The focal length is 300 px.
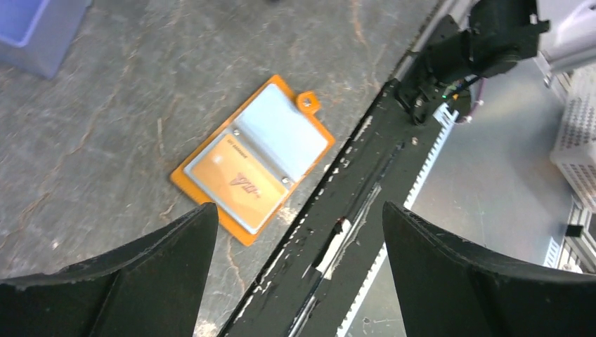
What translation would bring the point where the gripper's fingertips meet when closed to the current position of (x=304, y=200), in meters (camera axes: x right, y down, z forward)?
(0.004, 0.017, 0.197)

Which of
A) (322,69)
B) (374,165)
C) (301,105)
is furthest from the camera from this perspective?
(374,165)

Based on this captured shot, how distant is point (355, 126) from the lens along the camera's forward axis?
15.44 inches

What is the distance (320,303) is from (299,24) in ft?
1.073

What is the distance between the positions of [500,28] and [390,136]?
17.3cm

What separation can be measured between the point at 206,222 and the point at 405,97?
0.371m

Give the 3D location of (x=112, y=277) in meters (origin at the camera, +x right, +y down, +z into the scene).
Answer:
(-0.042, 0.024, 0.066)

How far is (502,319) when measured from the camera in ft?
0.197

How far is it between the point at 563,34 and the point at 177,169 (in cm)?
75.6

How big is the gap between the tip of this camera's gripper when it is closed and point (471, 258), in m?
0.084

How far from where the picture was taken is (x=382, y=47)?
42.6cm

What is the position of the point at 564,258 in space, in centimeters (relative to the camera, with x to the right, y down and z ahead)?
(52.5, 17.8, 60.5)

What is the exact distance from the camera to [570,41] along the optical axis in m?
0.604

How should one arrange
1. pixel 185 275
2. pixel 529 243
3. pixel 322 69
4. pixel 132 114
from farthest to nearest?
pixel 529 243
pixel 322 69
pixel 132 114
pixel 185 275

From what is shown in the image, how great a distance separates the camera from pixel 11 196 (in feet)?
0.754

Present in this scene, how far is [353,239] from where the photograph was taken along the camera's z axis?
369mm

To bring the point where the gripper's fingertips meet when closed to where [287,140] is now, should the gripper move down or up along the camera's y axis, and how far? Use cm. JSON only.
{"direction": "up", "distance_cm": 5.1}

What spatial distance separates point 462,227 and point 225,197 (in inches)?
14.54

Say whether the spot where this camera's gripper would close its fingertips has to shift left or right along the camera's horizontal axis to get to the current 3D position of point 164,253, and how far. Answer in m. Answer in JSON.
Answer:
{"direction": "left", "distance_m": 0.039}

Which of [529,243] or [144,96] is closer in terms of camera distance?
[144,96]

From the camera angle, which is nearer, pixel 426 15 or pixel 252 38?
pixel 252 38

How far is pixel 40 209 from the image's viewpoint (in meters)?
0.237

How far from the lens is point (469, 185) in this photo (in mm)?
484

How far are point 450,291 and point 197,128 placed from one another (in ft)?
0.887

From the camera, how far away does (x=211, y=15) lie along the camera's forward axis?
315 millimetres

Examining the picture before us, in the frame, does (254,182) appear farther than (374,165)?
No

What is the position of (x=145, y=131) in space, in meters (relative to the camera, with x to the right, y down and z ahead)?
(-0.144, -0.035, 0.276)
